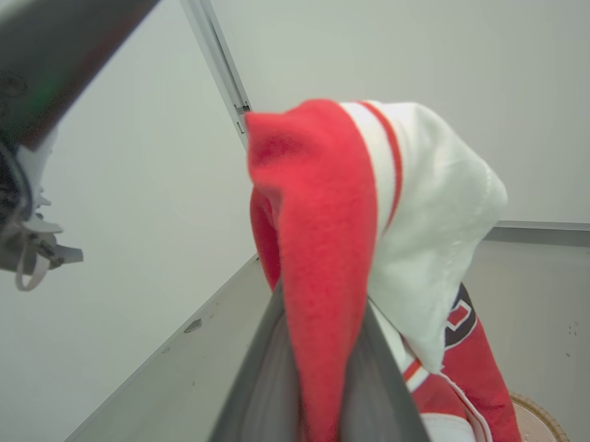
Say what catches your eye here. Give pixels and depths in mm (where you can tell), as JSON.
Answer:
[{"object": "basket", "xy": [539, 417], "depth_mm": 322}, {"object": "dark emblem", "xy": [460, 316]}]

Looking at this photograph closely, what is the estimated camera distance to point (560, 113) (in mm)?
547

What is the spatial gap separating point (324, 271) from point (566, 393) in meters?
0.635

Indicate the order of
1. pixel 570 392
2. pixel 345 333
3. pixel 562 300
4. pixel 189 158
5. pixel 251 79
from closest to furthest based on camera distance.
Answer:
pixel 345 333
pixel 570 392
pixel 562 300
pixel 189 158
pixel 251 79

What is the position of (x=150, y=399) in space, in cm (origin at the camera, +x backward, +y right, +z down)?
(-73.8, -35.2, 43.7)

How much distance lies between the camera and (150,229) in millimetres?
734

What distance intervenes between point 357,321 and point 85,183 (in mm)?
724

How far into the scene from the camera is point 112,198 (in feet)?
2.195

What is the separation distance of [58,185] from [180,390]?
0.532 meters

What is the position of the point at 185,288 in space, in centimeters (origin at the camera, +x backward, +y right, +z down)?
(-81.4, -29.0, 18.0)

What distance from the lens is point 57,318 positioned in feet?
2.017

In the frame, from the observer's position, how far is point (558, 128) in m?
0.562

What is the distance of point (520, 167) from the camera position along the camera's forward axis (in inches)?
25.08

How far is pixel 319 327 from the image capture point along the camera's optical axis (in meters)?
0.061

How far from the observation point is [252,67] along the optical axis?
0.876 metres

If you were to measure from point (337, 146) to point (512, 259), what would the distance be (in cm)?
82.5

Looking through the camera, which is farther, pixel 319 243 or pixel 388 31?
pixel 388 31

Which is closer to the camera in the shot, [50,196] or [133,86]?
[50,196]
